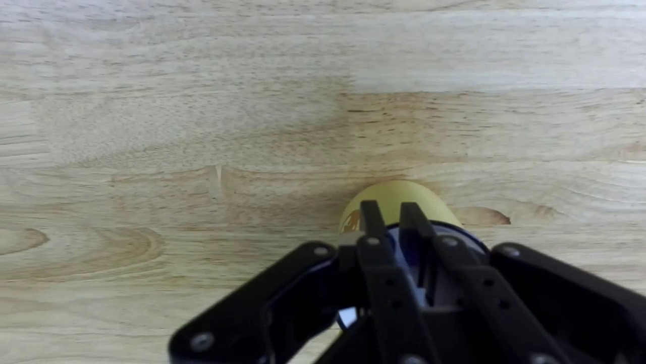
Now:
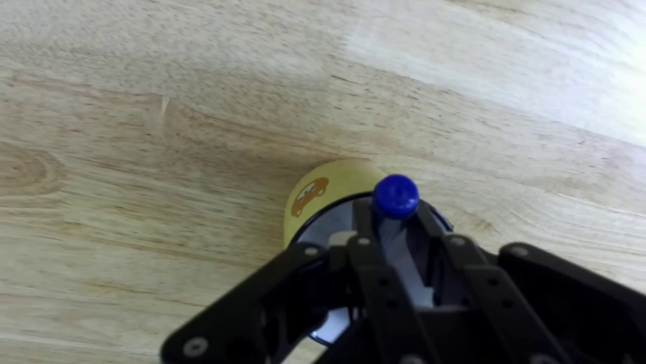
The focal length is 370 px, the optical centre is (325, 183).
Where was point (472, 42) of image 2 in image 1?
[479, 39]
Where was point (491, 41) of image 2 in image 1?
[500, 32]
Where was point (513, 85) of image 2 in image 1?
[538, 67]
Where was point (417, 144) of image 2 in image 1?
[448, 149]
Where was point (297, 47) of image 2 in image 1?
[311, 96]
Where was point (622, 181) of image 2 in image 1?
out of view
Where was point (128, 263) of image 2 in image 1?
hidden
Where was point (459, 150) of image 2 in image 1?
[494, 145]
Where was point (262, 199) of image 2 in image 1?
[316, 230]
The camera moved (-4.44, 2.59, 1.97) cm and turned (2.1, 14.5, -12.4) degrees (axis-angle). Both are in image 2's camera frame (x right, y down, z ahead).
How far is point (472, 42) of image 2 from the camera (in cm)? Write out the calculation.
In image 1: (479, 39)
Lens distortion: small
Without the rotation = (479, 39) rotated by (-2.1, -14.5, 12.4) degrees = (400, 88)
Shift in x = 400 − 472 = -72 px
Pixels from centre = 400 − 325 = 75 px
Depth = (focal length × move right − pixels from centre × move ahead) ÷ shift = (370 × (-4.44) − 75 × 1.97) ÷ (-72) = (-1642.8 − 147.75) ÷ (-72) = -1790.55 ÷ (-72) = 24.9 cm
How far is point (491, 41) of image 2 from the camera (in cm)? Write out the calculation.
In image 1: (500, 32)
Lens distortion: small
Without the rotation = (500, 32) rotated by (-2.1, -14.5, 12.4) degrees = (418, 87)
Shift in x = 418 − 491 = -73 px
Pixels from centre = 418 − 325 = 93 px
Depth = (focal length × move right − pixels from centre × move ahead) ÷ shift = (370 × (-4.44) − 93 × 1.97) ÷ (-73) = (-1642.8 − 183.21) ÷ (-73) = -1826.01 ÷ (-73) = 25.0 cm
